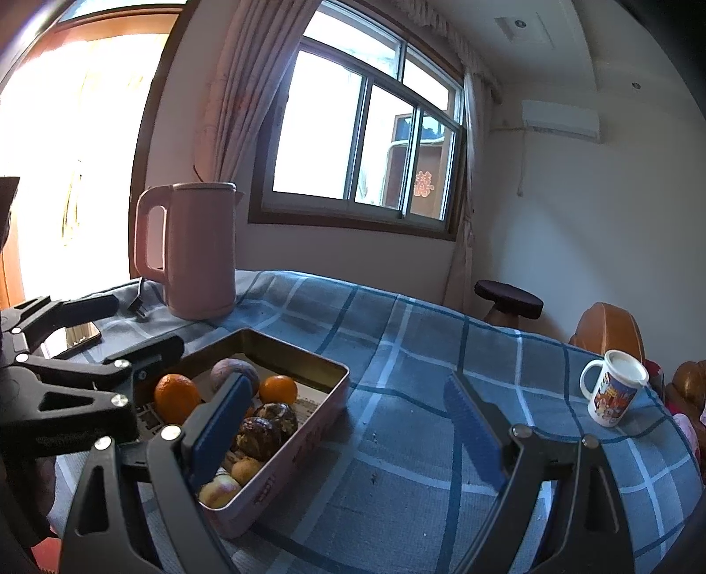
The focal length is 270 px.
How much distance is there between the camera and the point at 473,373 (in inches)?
14.25

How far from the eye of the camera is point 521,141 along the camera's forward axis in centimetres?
181.4

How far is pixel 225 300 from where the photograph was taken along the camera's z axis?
0.440 meters

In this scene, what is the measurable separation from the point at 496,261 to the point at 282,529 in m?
2.686

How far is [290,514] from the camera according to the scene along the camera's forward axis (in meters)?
0.147

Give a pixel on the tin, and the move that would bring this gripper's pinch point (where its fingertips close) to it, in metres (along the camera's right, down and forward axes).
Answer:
(309, 424), offset (-0.029, 0.058, 0.064)

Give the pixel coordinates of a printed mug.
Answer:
(613,389)

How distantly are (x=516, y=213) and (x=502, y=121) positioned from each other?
978 millimetres

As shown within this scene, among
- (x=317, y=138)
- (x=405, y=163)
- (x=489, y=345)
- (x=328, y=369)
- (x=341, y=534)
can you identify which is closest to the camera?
(x=341, y=534)

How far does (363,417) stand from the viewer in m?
0.262

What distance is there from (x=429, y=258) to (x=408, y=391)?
1990 millimetres

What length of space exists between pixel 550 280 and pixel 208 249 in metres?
2.531

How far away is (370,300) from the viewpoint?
46.8 centimetres

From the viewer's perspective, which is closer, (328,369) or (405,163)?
(328,369)

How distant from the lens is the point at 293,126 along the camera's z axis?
45.36 inches

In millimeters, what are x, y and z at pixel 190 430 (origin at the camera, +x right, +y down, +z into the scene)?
(-51, 42, 71)

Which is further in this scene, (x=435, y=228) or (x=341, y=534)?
(x=435, y=228)

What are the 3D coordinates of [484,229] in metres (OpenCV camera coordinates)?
(1.373, -0.715, 2.333)

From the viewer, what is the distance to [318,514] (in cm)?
15.2
